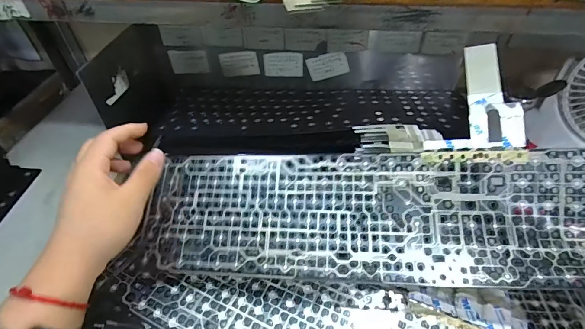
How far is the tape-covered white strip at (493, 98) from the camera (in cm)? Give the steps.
Opposite edges: (490, 43), (498, 146)
Physical size ≈ 9.6 cm
Size in the image = √((498 - 490)² + (146 - 43)²) = 103 px
Focal length ≈ 340 px
Distance = focal length · physical size / size in the image = 340 · 9.6 / 103 = 31.7 cm
